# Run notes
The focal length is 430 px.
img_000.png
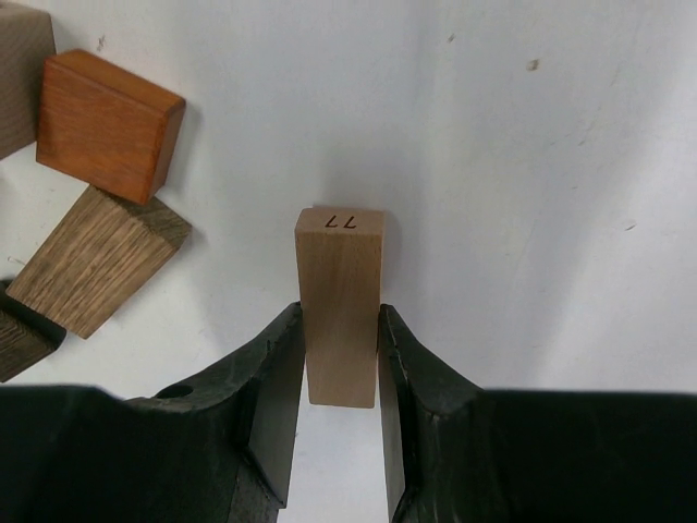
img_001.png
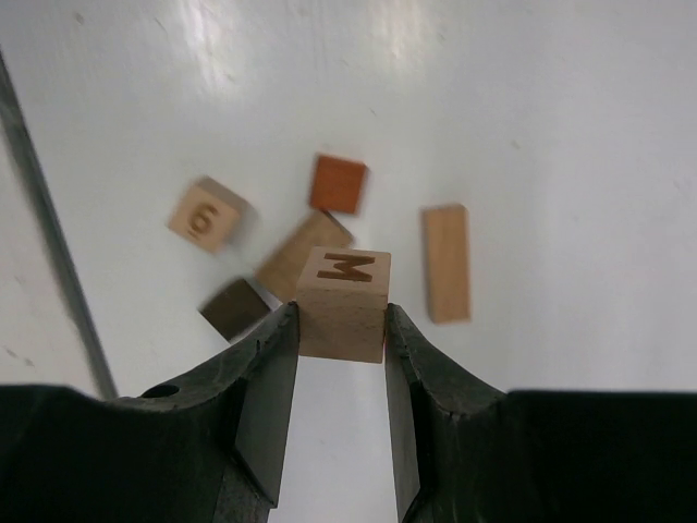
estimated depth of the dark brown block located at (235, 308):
10.3 in
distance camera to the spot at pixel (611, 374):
12.2 in
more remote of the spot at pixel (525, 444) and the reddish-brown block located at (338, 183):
the reddish-brown block located at (338, 183)
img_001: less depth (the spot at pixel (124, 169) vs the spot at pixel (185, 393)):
the spot at pixel (185, 393)
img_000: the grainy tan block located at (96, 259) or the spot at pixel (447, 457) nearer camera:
the spot at pixel (447, 457)
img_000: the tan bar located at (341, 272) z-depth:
5.0 in
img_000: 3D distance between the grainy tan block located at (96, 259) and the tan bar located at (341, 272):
3.0 in
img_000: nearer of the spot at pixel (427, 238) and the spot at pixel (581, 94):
the spot at pixel (581, 94)
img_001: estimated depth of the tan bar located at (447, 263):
10.3 in
